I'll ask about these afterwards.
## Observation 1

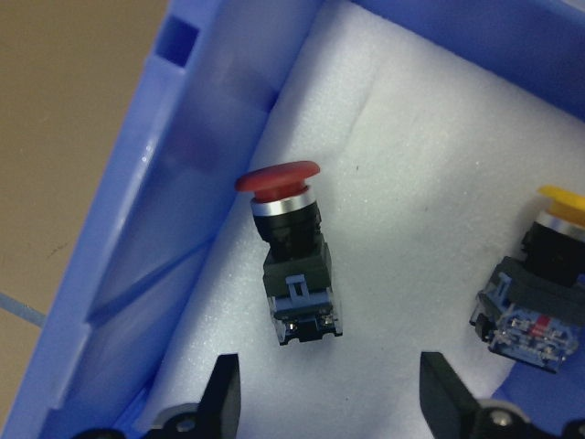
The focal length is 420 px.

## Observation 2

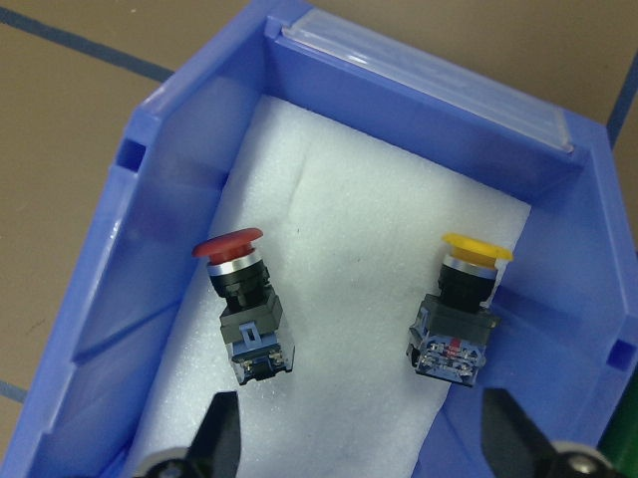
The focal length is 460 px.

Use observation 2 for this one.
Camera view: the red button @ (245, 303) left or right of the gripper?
left
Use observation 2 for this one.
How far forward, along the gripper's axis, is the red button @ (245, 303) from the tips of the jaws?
8.4cm
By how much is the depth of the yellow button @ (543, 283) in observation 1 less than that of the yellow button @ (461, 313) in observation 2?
6.3cm
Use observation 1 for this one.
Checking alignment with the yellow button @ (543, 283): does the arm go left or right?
right
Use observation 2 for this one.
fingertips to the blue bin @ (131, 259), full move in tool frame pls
8.9cm left, 4.7cm up and 3.0cm forward
